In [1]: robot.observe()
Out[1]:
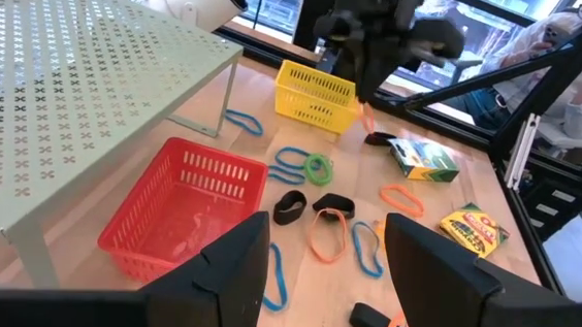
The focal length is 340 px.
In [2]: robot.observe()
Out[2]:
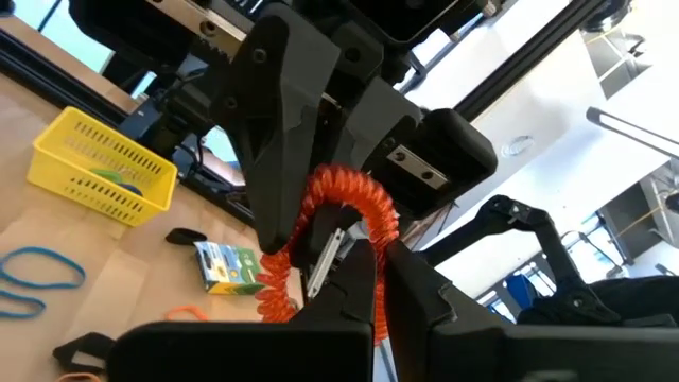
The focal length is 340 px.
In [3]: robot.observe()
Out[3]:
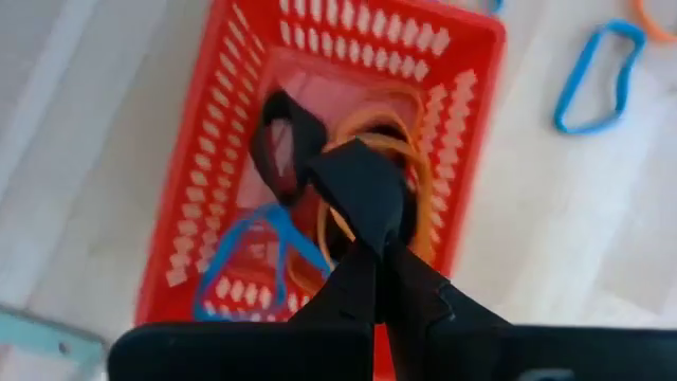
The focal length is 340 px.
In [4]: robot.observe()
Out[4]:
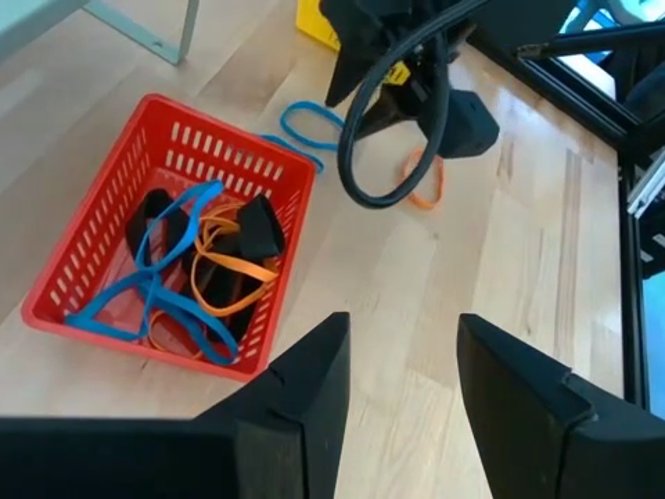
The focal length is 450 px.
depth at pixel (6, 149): 29.1 cm.
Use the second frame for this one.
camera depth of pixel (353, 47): 14.4 cm.
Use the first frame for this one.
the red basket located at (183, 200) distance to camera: 37.7 cm.
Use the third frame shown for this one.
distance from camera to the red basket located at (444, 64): 16.0 cm.
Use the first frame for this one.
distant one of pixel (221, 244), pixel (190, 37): Pixel (190, 37).
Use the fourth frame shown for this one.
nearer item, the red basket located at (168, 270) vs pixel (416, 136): The red basket located at (168, 270).
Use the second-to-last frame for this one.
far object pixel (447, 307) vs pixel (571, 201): Pixel (571, 201).
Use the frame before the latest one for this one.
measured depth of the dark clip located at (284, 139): 17.4 cm.
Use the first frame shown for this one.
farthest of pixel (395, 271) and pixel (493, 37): Pixel (493, 37).
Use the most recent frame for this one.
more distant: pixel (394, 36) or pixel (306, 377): Pixel (394, 36).
